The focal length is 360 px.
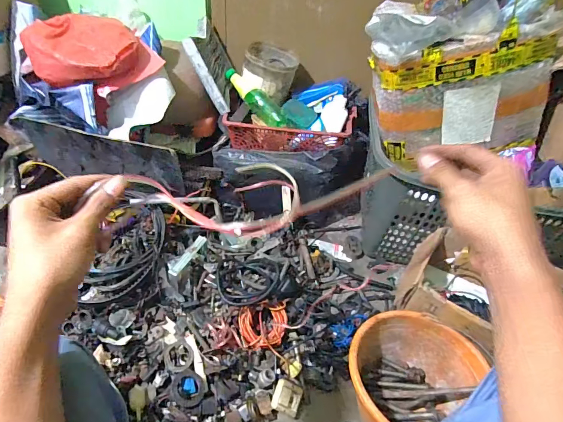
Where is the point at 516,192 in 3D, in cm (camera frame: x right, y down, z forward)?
(19.6, -1.6, 32.8)

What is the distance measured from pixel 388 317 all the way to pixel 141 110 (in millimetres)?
698

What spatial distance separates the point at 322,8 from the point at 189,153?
0.515 m

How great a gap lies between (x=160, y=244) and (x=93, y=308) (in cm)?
20.0

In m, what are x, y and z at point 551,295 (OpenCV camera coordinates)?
(0.199, 0.063, 0.293)

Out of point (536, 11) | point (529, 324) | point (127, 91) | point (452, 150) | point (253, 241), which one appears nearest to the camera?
point (529, 324)

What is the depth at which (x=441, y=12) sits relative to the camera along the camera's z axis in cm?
73.9

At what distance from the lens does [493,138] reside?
0.851 meters

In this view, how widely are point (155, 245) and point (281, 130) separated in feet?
1.409

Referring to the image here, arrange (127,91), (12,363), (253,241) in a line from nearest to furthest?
(12,363) < (127,91) < (253,241)

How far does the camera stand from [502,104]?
797 mm

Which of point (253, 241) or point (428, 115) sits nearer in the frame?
point (428, 115)

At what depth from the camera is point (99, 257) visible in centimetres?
84.3

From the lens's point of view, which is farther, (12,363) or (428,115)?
(428,115)

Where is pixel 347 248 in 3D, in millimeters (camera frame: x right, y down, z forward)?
(183, 108, 1058)

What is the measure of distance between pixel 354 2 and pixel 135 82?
57.9 centimetres

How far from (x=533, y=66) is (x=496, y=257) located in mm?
606

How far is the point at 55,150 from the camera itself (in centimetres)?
88.7

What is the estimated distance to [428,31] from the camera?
2.233 feet

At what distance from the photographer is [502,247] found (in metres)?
0.307

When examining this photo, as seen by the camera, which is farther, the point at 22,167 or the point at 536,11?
the point at 22,167

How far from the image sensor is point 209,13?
95.8 cm

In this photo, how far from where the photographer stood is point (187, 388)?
0.714 m
